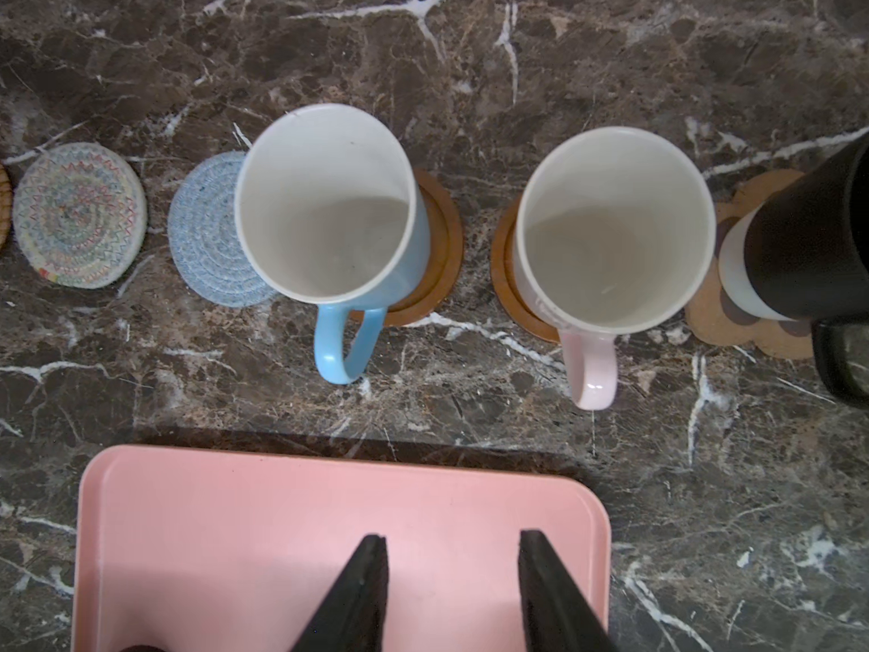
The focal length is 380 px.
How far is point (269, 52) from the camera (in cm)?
29.1
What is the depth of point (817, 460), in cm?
25.4
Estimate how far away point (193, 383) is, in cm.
29.0
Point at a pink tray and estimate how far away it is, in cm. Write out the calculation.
Location: (193, 530)
Edges: (76, 562), (610, 562)
Apparent size = 610 - 76 = 534 px
True size ≈ 38.3 cm
Depth = focal length × true size / apparent size = 380 × 38.3 / 534 = 27.3 cm
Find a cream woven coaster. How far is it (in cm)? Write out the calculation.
Location: (78, 214)
Edges: (79, 142), (79, 288)
Apparent size = 288 - 142 = 146 px
True size ≈ 10.5 cm
Depth = focal length × true size / apparent size = 380 × 10.5 / 146 = 27.3 cm
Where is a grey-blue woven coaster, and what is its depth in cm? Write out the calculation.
Location: (206, 235)
Edges: (199, 164), (232, 307)
Apparent size = √((232 - 199)² + (307 - 164)²) = 147 px
True size ≈ 10.5 cm
Depth = focal length × true size / apparent size = 380 × 10.5 / 147 = 27.1 cm
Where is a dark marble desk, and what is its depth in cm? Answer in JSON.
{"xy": [735, 530], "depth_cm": 25.7}
